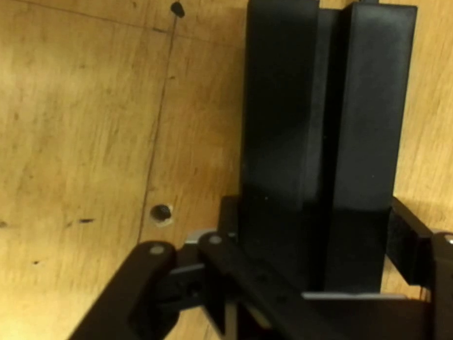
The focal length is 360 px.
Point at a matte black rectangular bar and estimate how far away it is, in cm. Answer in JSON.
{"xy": [379, 24], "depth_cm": 13.1}
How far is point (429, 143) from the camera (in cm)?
16.9
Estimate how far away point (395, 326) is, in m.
0.086
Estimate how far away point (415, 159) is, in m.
0.170
